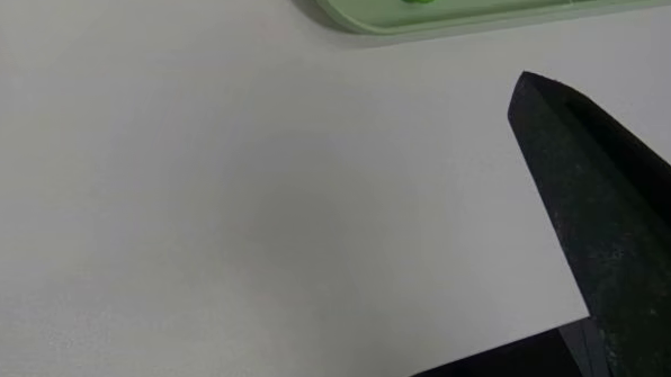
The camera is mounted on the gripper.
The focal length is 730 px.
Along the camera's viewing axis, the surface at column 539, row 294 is 36 cm out.
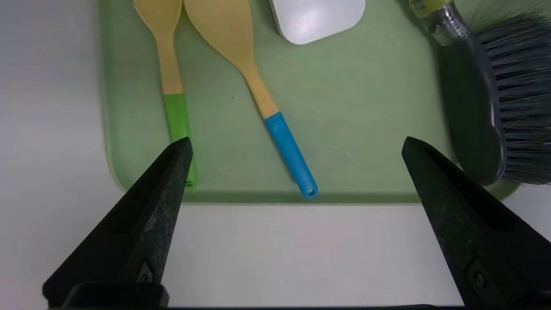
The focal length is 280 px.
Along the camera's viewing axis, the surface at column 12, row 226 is 23 cm out.
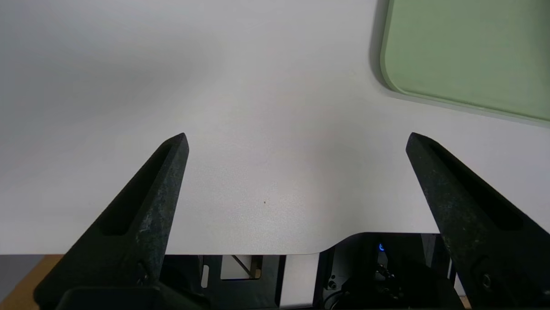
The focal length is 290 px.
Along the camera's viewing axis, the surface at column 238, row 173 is 26 cm out.
